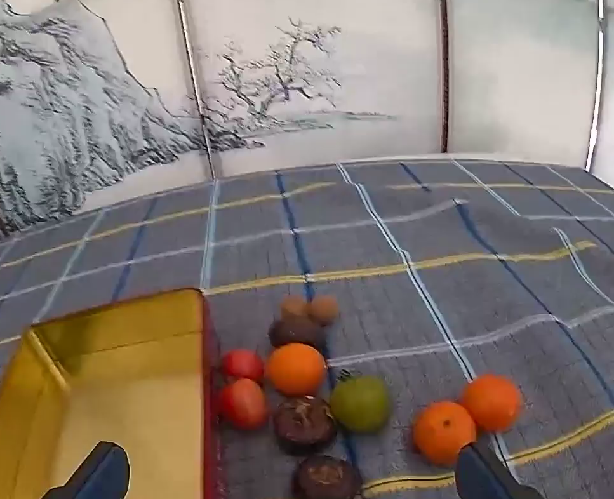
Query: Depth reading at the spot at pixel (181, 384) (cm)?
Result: 27.9 cm
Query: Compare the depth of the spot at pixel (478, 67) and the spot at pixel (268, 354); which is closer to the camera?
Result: the spot at pixel (268, 354)
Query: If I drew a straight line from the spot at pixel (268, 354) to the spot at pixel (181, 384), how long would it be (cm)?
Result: 7.3 cm
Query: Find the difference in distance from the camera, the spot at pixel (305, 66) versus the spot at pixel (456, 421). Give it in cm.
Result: 50.6 cm
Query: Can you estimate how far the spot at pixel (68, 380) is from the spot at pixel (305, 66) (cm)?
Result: 66.3 cm
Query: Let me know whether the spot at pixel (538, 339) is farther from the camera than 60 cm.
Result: no
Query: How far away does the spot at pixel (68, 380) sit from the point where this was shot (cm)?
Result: 28.9 cm
